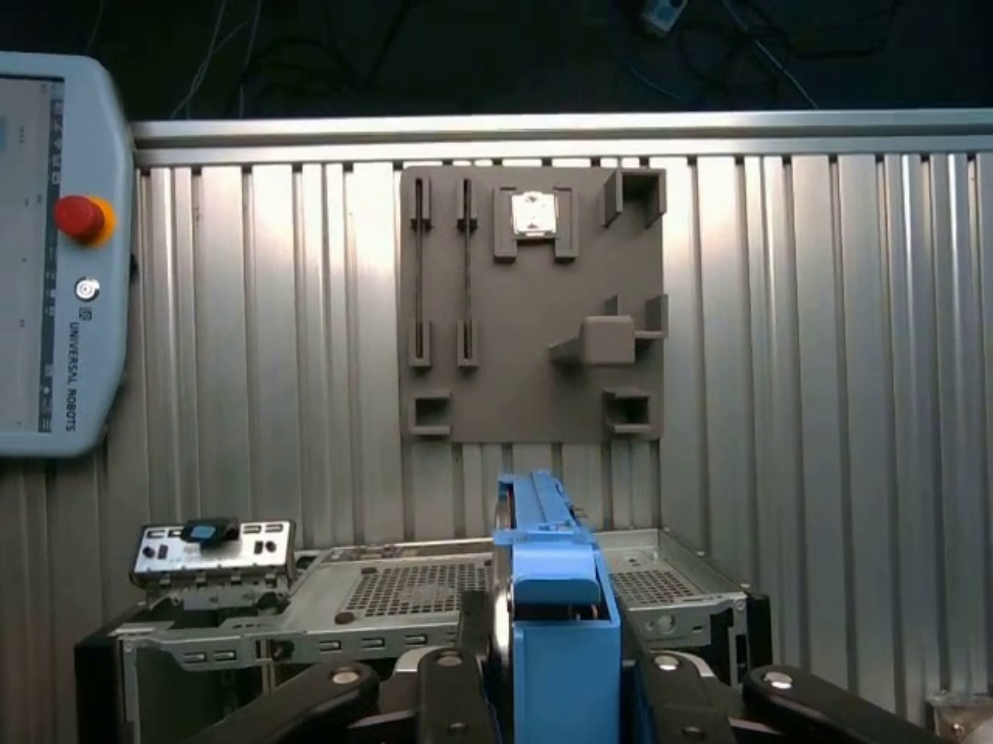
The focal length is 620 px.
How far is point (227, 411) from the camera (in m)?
0.483
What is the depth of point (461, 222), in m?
0.473
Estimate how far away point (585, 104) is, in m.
1.332
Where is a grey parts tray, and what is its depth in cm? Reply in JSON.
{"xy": [532, 301], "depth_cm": 48.5}
